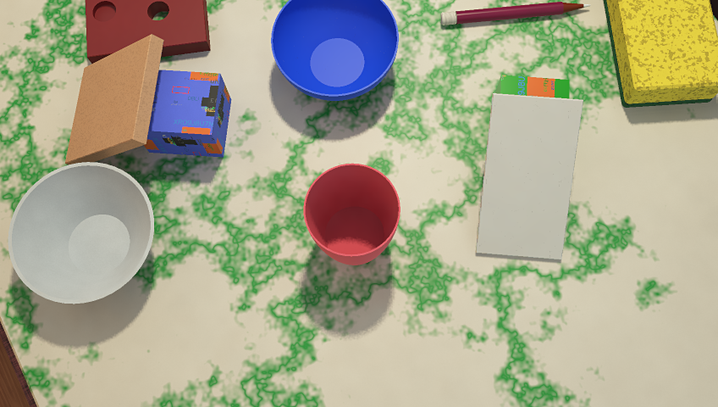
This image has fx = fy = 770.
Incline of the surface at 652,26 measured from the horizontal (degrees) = 0
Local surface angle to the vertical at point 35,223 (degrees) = 35
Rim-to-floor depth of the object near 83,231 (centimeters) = 3.6
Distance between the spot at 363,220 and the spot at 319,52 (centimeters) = 14.4
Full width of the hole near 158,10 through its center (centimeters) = 1.8
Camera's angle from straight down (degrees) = 18
